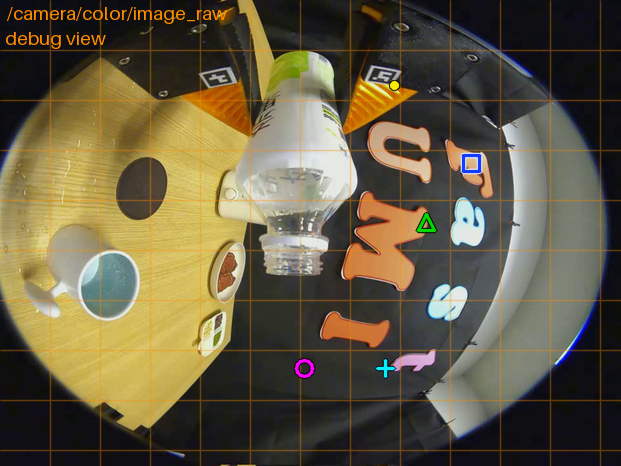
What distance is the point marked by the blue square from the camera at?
79.1 cm
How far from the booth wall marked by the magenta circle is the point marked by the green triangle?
94.2 cm
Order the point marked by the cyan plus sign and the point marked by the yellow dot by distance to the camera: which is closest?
The point marked by the yellow dot
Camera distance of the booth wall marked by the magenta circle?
82.6 cm
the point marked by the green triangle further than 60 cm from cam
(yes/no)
Yes
